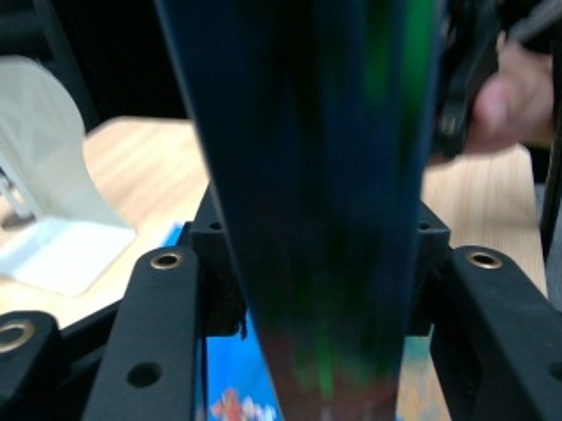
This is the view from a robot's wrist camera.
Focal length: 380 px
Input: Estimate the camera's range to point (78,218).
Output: 403 mm
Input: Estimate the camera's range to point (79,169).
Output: 348 mm
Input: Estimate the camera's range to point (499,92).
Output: 196 mm
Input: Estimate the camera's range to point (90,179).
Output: 352 mm
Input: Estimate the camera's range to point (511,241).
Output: 306 mm
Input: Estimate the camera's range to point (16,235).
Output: 404 mm
